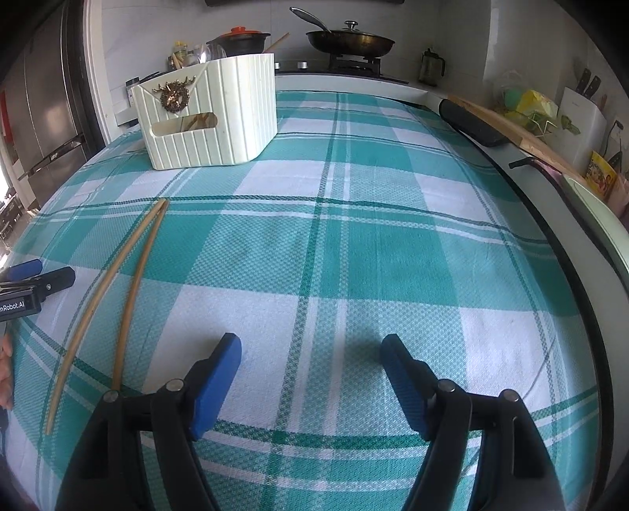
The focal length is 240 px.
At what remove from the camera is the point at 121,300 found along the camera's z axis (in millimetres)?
132

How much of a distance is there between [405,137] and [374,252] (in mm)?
273

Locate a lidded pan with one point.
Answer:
[349, 39]

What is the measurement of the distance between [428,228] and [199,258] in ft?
0.582

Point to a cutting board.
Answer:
[507,125]

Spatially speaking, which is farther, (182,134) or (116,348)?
(182,134)

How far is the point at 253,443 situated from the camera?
0.088 m

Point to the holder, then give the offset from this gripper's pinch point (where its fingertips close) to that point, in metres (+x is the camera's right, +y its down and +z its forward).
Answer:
[212, 117], offset (-0.103, -0.198, 0.071)

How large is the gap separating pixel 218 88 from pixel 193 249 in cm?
16.0

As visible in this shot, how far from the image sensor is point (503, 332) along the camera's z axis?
11.9 centimetres

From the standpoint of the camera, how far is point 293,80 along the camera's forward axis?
504 millimetres

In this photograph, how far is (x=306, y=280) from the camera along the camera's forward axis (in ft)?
0.482

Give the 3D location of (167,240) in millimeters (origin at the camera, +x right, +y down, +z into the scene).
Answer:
(-115, -25, 170)

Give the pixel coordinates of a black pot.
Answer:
[239,39]

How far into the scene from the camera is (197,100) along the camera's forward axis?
0.181 m

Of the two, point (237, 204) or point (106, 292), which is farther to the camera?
point (237, 204)

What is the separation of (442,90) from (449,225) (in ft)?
2.937

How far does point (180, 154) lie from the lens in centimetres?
23.4

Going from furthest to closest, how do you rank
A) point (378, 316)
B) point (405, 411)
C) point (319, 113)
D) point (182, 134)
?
1. point (319, 113)
2. point (182, 134)
3. point (378, 316)
4. point (405, 411)

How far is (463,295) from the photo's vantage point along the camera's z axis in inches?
5.43

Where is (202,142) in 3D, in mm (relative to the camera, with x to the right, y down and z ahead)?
(-120, -143, 222)
